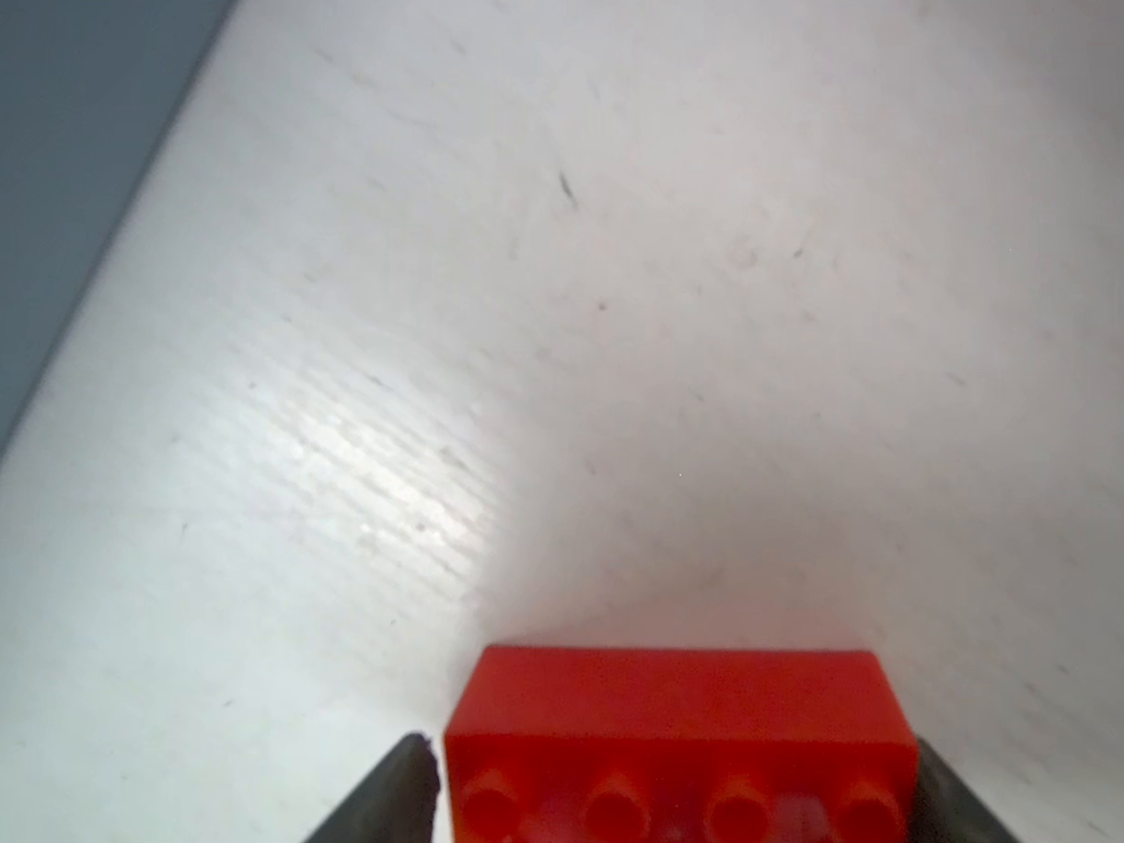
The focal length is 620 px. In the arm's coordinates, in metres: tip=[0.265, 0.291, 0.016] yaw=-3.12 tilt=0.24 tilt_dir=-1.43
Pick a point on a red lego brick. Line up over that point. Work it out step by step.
Red lego brick: pixel (672, 788)
Going straight down, the gripper lands at: (652, 771)
Error right in the image: about 0.002 m
Error up in the image: about 0.008 m, ignoring height (the point only appears below the landing spot because of the viewpoint)
Image right, in the arm's axes = (cos(yaw), sin(yaw)) = (cos(-3.12), sin(-3.12)) = (-1.000, -0.022)
Image up, in the arm's axes = (-sin(yaw), cos(yaw)) = (0.022, -1.000)
Move = error right * image right + error up * image up = 0.002 * (-1.000, -0.022) + 0.008 * (0.022, -1.000) = (-0.002, -0.008) m
Goal = tip + move = (0.265, 0.291) + (-0.002, -0.008) = (0.263, 0.283) m
Length of the move = sqrt((-0.002)^2 + (-0.008)^2) = 0.008 m
Lined up before the move (within 0.02 m)? 0.008 < 0.02, so yes
